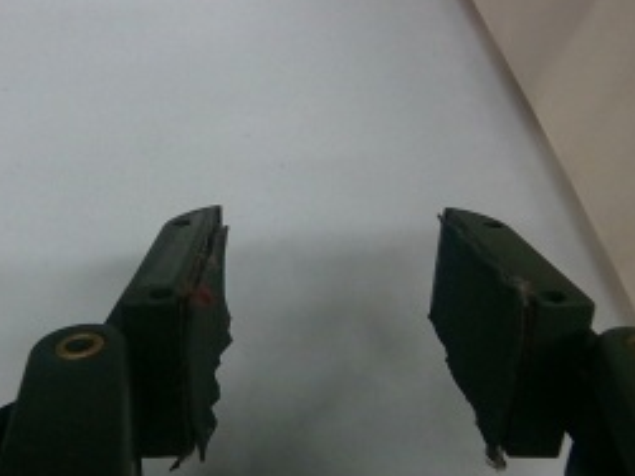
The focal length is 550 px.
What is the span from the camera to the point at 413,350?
14.0 centimetres

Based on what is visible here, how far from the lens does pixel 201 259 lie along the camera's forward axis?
0.086 meters

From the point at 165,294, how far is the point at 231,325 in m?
0.064

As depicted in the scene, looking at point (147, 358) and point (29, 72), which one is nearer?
point (147, 358)

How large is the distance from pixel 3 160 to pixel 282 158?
0.263 feet

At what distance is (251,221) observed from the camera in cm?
15.3

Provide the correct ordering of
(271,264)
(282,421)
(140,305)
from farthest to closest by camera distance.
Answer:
(271,264) > (282,421) > (140,305)

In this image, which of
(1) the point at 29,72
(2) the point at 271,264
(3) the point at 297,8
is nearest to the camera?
(2) the point at 271,264

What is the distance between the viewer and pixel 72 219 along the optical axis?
14.4cm

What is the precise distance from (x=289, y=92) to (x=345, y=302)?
75 millimetres

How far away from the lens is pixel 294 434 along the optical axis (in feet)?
0.413

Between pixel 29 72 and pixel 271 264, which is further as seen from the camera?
pixel 29 72

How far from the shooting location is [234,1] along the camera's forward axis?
198mm

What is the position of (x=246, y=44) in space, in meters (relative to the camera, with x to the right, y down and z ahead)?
(-0.025, -0.067, 0.188)

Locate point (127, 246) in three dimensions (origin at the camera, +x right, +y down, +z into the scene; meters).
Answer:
(-0.050, 0.002, 0.142)

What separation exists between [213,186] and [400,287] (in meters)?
0.060

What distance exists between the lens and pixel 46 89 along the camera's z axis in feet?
0.544

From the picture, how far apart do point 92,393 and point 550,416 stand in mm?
62

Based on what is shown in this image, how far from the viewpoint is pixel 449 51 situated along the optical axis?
0.198 meters

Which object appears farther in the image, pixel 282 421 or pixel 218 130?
pixel 218 130

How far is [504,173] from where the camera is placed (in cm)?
17.3

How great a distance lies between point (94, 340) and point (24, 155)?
10.7 centimetres

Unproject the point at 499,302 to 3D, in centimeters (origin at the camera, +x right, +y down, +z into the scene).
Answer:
(2.6, 0.9, 8.2)
